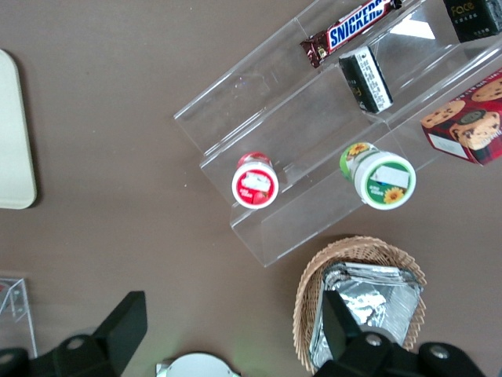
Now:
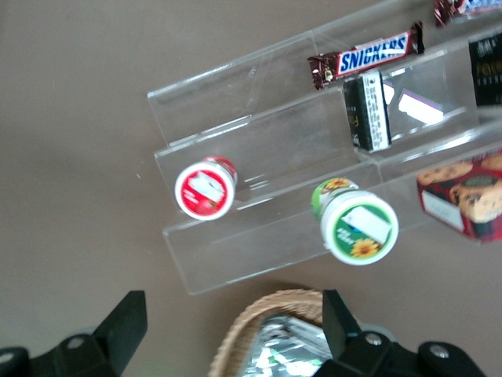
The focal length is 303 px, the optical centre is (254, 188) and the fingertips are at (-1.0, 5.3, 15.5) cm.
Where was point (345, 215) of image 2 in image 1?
[372, 175]
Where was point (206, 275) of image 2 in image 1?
[272, 248]
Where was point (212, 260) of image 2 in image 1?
[274, 235]
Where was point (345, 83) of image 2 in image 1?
[340, 60]
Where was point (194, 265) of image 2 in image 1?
[260, 244]
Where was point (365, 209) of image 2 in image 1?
[386, 166]
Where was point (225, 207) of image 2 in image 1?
[274, 193]
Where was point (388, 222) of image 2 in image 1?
[406, 171]
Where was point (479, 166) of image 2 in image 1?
[470, 100]
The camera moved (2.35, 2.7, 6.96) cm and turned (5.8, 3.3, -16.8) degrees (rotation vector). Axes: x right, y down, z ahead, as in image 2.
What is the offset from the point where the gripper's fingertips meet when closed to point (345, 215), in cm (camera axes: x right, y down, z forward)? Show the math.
In image 1: (372, 175)
Lens distortion: small
Corrected for the turn = (372, 175) rotated by (-5.8, -3.3, 16.8) degrees = (348, 237)
Disparity in y = 237 - 215 = 22 px
Pixels from centre = 237 - 188 = 49 px
Depth = (focal length * move down - pixels from centre * move ahead) / disparity = (303 * 2.7 - 49 * 6.96) / 22 = (818.1 - 341.04) / 22 = 477.06 / 22 = 21.7 cm
Right of the camera = (x - centre x) * depth / focal length = (345 - 254) * 21.7 / 303 = 6.5 cm
Down from the camera = (y - centre y) * depth / focal length = (215 - 188) * 21.7 / 303 = 1.9 cm
Offset = (right, down, depth) - fingertips = (6.5, 1.9, 21.7) - (-1.0, 5.3, 15.5) = (7.5, -3.4, 6.2) cm
Would the fingertips close on that exact spot? no
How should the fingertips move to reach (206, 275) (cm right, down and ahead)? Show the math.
In image 1: (272, 248)
Lens distortion: small
Corrected for the turn = (272, 248) rotated by (-5.8, -3.3, 16.8) degrees = (232, 280)
Disparity in x = 232 - 206 = 26 px
Pixels from centre = 232 - 254 = -22 px
Depth = (focal length * move right - pixels from centre * move ahead) / disparity = (303 * 2.35 - (-22) * 6.96) / 26 = (712.05 - (-153.12)) / 26 = 865.17 / 26 = 33.3 cm
Right of the camera = (x - centre x) * depth / focal length = (206 - 254) * 33.3 / 303 = -5.3 cm
Down from the camera = (y - centre y) * depth / focal length = (275 - 188) * 33.3 / 303 = 9.6 cm
Offset = (right, down, depth) - fingertips = (-5.3, 9.6, 33.3) - (-1.0, 5.3, 15.5) = (-4.3, 4.3, 17.8) cm
Would the fingertips close on that exact spot? no
